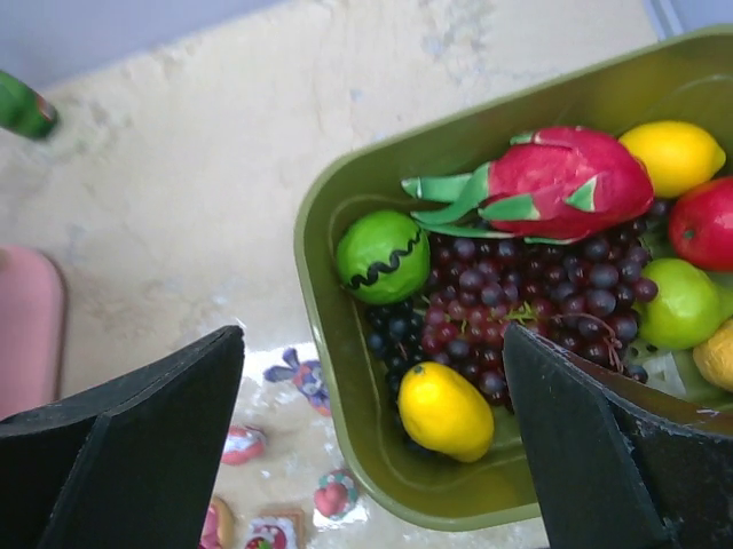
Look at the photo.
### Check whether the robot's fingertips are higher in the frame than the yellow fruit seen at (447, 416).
Yes.

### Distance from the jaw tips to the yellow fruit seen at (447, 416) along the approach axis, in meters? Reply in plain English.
The forward offset of the yellow fruit seen at (447, 416) from the gripper's fingertips along the gripper's axis is 0.058 meters.

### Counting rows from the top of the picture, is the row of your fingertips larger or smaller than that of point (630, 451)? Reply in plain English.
The row number is smaller for the fingertips.

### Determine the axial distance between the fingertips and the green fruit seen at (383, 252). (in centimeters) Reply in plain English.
The remaining forward travel before the fingers are even with the green fruit seen at (383, 252) is 16.7 centimeters.

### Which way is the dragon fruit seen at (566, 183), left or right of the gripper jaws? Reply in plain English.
To line up with the dragon fruit seen at (566, 183), the gripper must shift right.

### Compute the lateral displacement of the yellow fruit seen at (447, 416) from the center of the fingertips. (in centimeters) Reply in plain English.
The left/right gap between the gripper fingers and the yellow fruit seen at (447, 416) measures 5.6 centimeters to the right.

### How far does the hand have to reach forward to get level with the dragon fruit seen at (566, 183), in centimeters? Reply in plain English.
The along-axis distance from the fingertips to the dragon fruit seen at (566, 183) works out to 17.8 centimeters.

